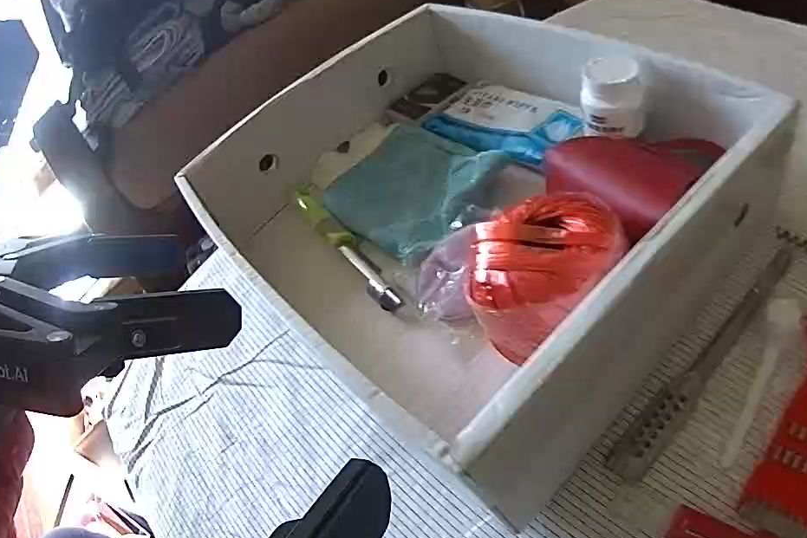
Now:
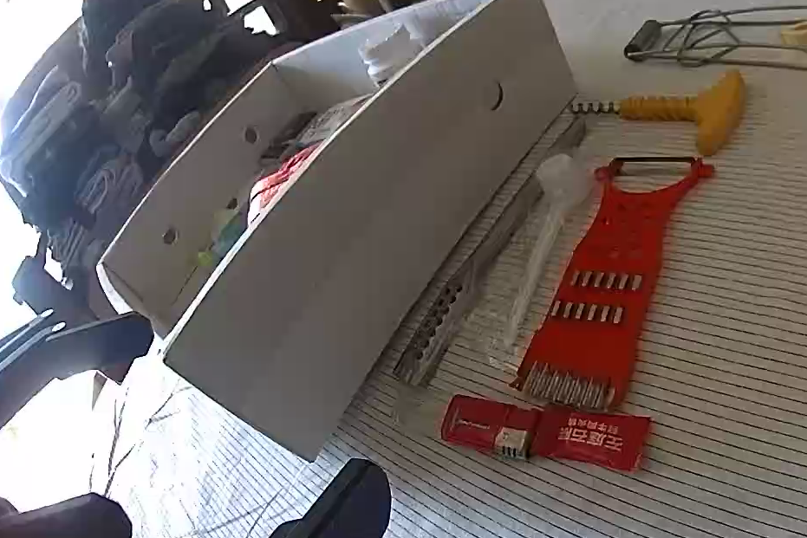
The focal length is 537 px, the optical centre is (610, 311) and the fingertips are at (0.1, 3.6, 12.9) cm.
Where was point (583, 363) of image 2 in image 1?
[793, 505]
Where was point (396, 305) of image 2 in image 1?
[619, 400]
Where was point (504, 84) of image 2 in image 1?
[750, 206]
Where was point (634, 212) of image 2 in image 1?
out of view
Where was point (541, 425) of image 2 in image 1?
out of view
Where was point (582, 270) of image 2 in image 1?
[798, 423]
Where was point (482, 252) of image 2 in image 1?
[702, 367]
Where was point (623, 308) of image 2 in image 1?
out of view
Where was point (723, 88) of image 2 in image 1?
out of view
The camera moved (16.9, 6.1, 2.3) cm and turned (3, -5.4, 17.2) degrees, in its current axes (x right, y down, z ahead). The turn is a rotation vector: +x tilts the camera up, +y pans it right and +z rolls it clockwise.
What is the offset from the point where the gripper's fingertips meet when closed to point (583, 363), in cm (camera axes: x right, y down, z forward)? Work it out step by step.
Same point in image 1: (793, 505)
Lens distortion: too large to triangulate
Depth by eye ≈ 23.4 cm
Right of the camera = (x - centre x) × depth / focal length = (583 - 610) × 23.4 / 537 = -1.2 cm
Down from the camera = (y - centre y) × depth / focal length = (363 - 311) × 23.4 / 537 = 2.3 cm
From the fingertips = (right, down, depth) - fingertips = (-1.2, 2.3, 23.4) - (0.1, 3.6, 12.9) = (-1.3, -1.3, 10.5) cm
If I closed now, would that point be between the fingertips? no
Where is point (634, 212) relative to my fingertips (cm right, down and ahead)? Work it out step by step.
Same point in image 1: out of view, so can't triangulate
Depth by eye ≈ 27.5 cm
Right of the camera = (x - centre x) × depth / focal length = (634 - 610) × 27.5 / 537 = 1.2 cm
Down from the camera = (y - centre y) × depth / focal length = (212 - 311) × 27.5 / 537 = -5.1 cm
From the fingertips = (right, down, depth) - fingertips = (1.2, -5.1, 27.5) - (0.1, 3.6, 12.9) = (1.1, -8.7, 14.6) cm
If I closed now, would that point be between the fingertips? no
